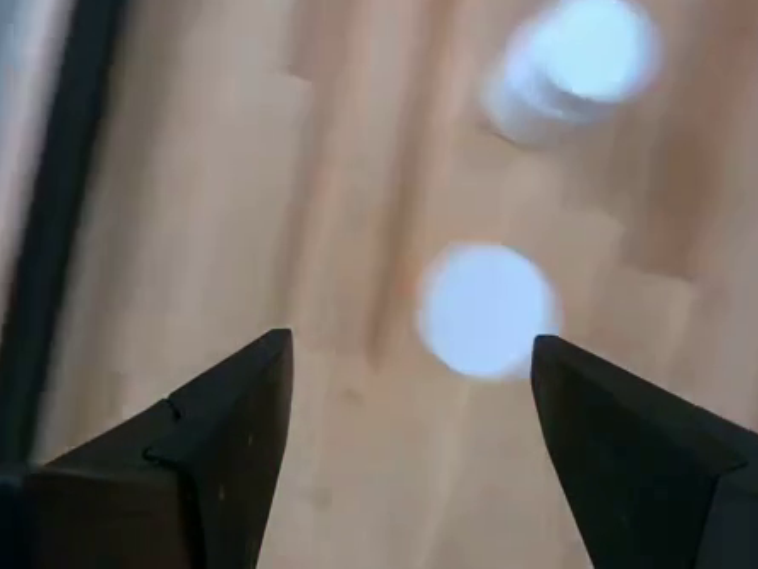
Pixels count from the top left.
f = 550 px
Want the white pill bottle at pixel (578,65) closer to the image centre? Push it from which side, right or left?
Right.
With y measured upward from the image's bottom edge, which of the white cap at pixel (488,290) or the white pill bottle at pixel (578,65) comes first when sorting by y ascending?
The white cap.
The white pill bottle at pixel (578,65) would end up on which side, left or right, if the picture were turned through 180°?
Left.
